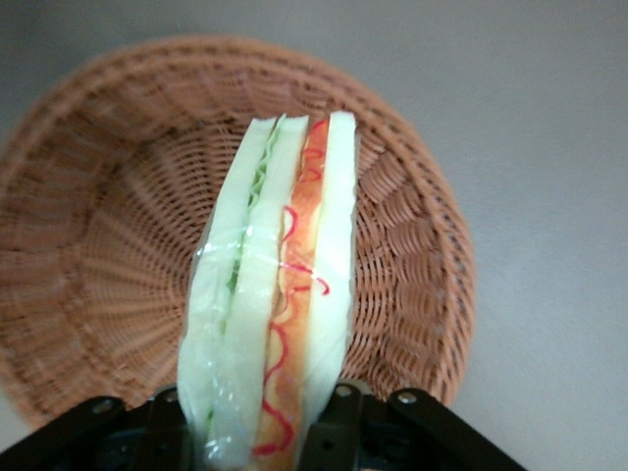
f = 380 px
**Question:** Point (x=549, y=360) — depth? [cm] Return JSON.
**Answer:** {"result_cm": 27.3}

**Question:** Compute the depth of point (x=153, y=203) in camera coordinates. [cm] Return JSON.
**Answer:** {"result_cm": 24.8}

**Question:** From this vantage point, how far off is the wrapped sandwich near (x=280, y=294)? [cm] Return JSON.
**Answer:** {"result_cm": 12.7}

**Question:** Tell me the distance between the camera and point (x=472, y=400). [cm] Return JSON.
**Answer:** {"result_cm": 28.1}

**Question:** What's the spatial distance between point (x=494, y=100) and the wrapped sandwich near (x=280, y=294)? [cm] Return JSON.
**Answer:** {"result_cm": 20.0}

**Question:** Measure the straight-line distance from point (x=318, y=277) to point (x=472, y=400). [cm] Return JSON.
**Answer:** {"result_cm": 21.7}

**Question:** Please report the distance between the lens and point (x=494, y=100). [cm] Return JSON.
**Answer:** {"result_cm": 24.1}

**Question:** Please report the distance between the lens and point (x=249, y=214). [cm] Return JSON.
**Answer:** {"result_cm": 14.4}

